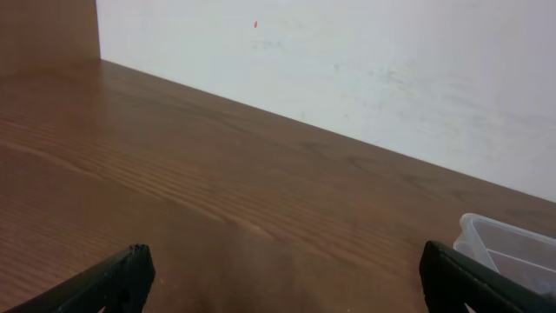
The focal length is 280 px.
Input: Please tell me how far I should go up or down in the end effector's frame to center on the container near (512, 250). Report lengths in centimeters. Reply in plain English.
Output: It's 13.8 cm down in the gripper's frame.
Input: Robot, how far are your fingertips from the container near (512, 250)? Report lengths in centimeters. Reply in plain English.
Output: The gap is 30.9 cm.
